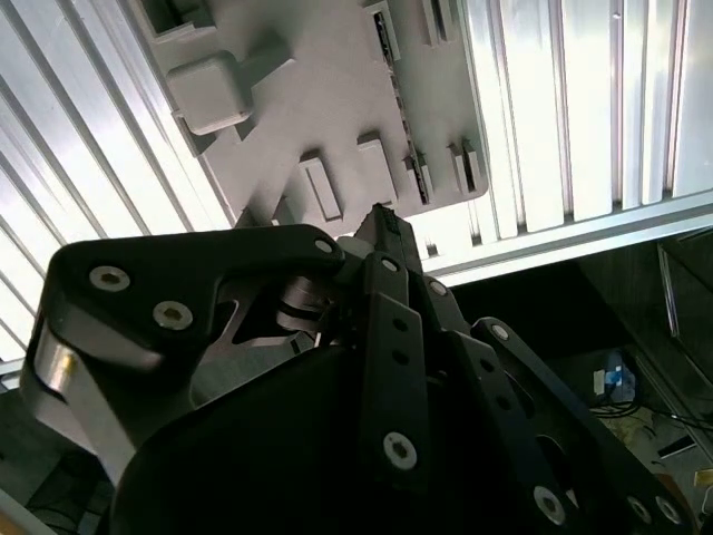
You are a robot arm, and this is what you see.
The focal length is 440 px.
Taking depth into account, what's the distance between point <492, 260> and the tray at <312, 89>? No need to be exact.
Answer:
22 cm
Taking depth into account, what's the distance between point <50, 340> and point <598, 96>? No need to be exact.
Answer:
36 cm
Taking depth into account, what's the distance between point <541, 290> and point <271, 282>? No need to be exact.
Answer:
127 cm
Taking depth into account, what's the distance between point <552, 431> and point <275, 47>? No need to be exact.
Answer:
29 cm
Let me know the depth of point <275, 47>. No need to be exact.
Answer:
30 cm
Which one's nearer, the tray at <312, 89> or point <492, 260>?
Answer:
The tray at <312, 89>
